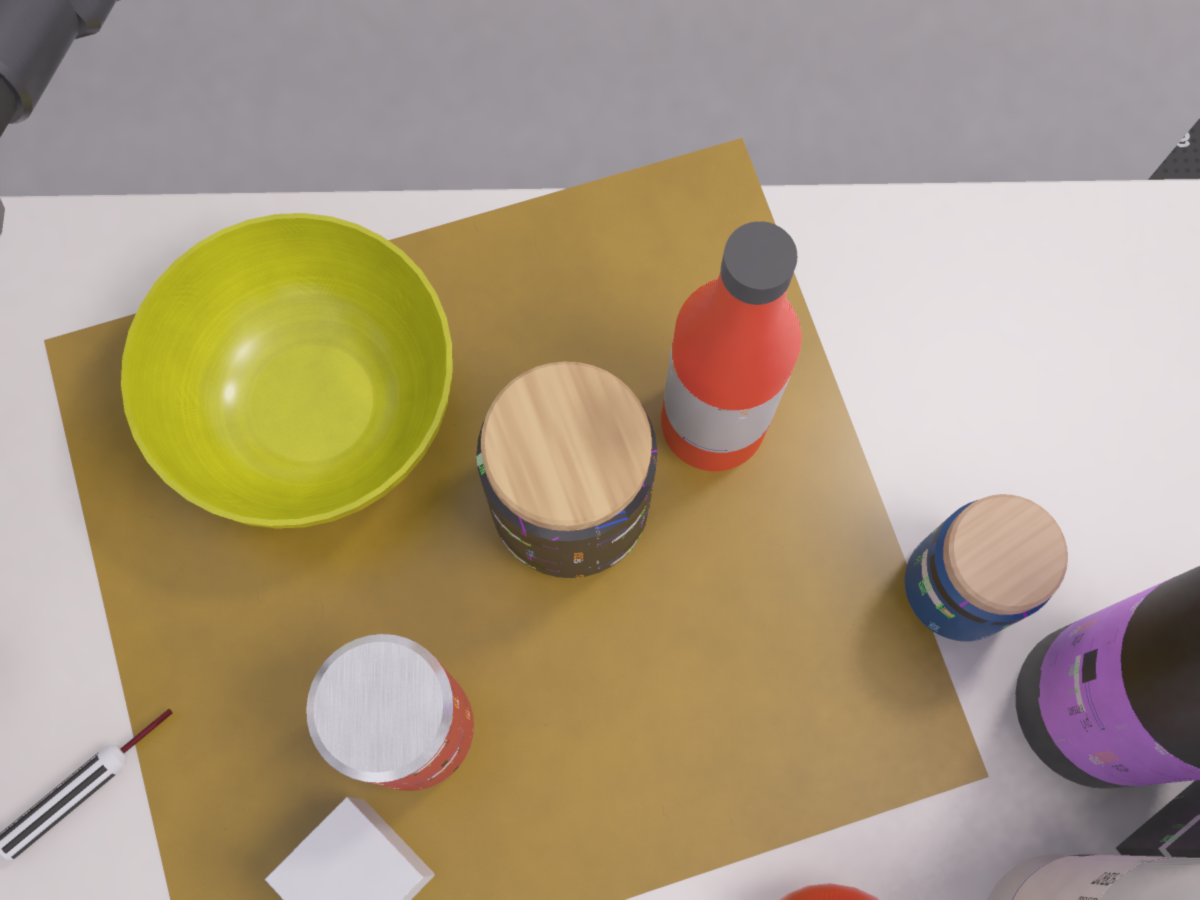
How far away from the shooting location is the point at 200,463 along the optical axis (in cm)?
75.0

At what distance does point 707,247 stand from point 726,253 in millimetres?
254

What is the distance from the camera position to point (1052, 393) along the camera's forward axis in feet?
2.597

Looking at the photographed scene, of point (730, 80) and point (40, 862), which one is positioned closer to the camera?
point (40, 862)

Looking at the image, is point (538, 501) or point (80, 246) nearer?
point (538, 501)

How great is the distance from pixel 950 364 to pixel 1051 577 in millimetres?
172

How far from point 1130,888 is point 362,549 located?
1.381ft

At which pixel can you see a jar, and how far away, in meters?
(986, 567), 0.666 meters

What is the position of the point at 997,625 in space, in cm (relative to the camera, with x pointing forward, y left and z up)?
(69.1, -19.8, -8.7)

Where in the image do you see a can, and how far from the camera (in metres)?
(389, 714), 0.620 metres

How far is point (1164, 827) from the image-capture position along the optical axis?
0.693 metres

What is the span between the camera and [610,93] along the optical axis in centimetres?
129.7

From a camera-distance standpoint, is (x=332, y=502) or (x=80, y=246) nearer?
(x=332, y=502)

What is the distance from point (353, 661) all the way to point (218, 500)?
0.153 meters

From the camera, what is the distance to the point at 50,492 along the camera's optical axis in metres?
0.773

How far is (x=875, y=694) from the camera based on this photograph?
2.442ft

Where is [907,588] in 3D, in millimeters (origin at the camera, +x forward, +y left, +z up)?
(749, -166, -75)

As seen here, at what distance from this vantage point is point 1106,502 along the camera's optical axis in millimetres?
774

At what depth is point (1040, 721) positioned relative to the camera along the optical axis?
0.707m
